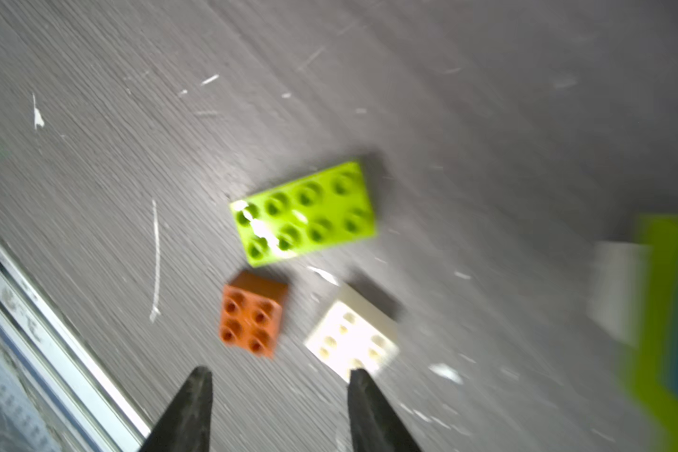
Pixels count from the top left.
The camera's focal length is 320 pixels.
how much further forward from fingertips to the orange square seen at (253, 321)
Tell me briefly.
Close to 5.5 cm.
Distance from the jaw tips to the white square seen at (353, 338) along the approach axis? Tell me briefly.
4.4 cm in the pointing direction.
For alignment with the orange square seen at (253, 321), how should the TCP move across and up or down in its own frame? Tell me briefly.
It's 2.6 cm to the left and 3.3 cm down.
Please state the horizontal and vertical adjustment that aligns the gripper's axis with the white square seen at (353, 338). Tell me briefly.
You'd move 2.1 cm to the right and 3.1 cm down.
